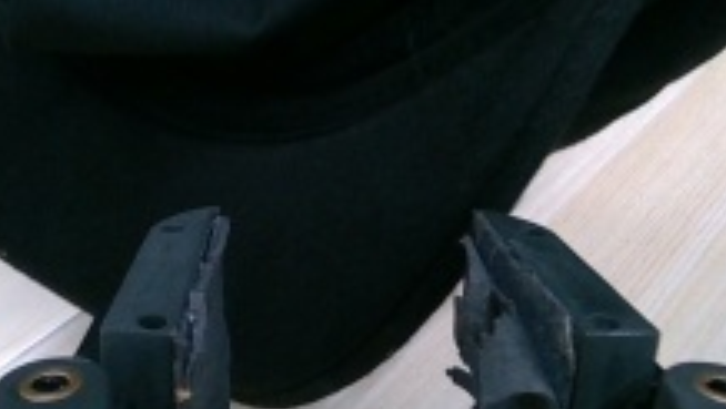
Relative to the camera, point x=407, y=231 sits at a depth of 150mm.
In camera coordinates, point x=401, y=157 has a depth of 153mm.
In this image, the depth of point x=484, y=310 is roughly 102mm.
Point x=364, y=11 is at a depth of 154mm.
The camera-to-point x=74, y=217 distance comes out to 178mm.
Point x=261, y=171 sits 169mm from the camera.
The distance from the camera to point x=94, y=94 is 179mm.
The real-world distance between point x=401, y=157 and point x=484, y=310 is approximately 57mm.
